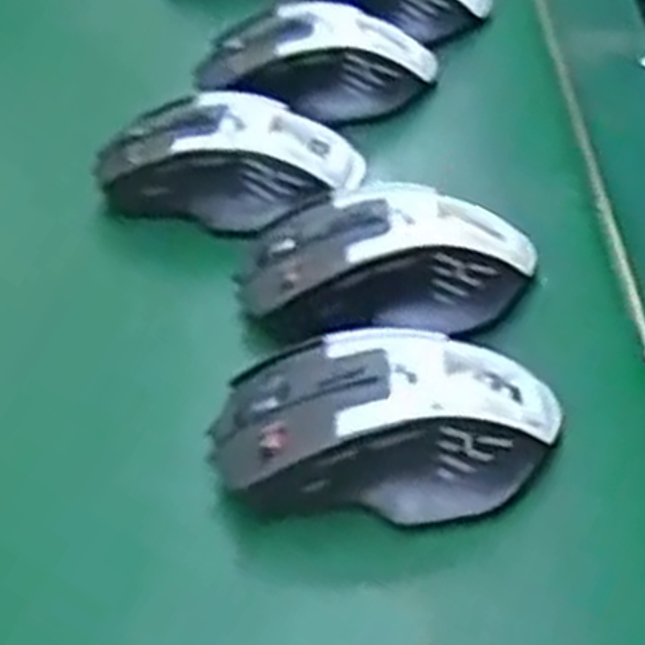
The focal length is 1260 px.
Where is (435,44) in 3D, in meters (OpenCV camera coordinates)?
(0.060, -0.149, 0.666)

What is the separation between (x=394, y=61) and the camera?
0.614m

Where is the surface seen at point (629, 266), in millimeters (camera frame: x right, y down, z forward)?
(125, -23, 501)

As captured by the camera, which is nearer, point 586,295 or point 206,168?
point 586,295

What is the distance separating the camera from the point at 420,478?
416 mm

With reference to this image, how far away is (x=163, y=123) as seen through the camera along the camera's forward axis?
1.880 feet

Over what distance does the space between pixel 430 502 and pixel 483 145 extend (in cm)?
24.8

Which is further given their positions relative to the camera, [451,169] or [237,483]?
[451,169]

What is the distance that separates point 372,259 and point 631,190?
5.31 inches

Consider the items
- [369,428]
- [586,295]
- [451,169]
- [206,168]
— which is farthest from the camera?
[451,169]

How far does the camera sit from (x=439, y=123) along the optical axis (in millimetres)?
618

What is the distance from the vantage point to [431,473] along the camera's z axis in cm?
41.6

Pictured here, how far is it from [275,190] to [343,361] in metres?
0.142

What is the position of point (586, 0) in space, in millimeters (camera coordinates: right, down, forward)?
(145, -178, 678)

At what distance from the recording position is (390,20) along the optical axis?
664mm

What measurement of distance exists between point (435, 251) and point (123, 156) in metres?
0.168

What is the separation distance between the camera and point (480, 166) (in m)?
0.607

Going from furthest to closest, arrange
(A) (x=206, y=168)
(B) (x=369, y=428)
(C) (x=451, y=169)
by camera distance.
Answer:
(C) (x=451, y=169), (A) (x=206, y=168), (B) (x=369, y=428)

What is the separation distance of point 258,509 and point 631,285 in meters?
0.175

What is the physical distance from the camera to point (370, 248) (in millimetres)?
482

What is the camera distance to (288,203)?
1.793ft

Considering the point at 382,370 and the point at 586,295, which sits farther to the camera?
the point at 586,295

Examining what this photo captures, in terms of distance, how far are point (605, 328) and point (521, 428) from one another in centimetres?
8.2
